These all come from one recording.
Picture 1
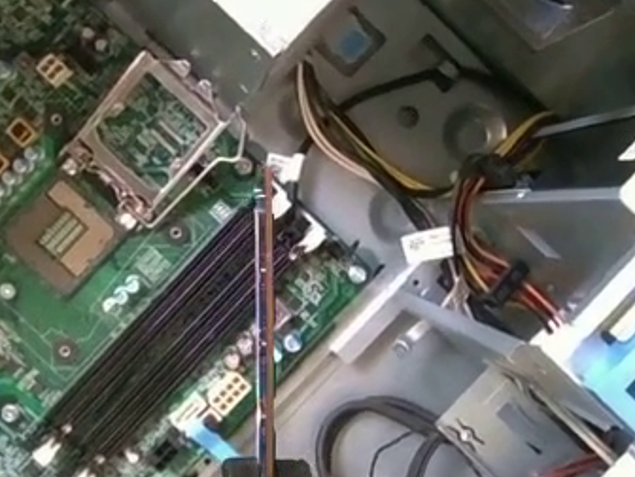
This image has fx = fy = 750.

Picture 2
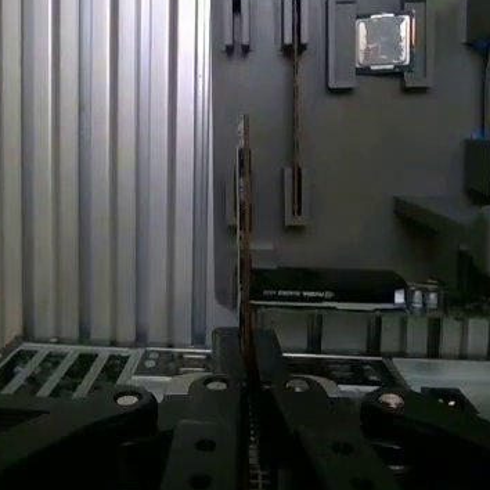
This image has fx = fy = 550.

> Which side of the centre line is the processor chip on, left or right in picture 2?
right
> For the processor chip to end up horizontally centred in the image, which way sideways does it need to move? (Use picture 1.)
right
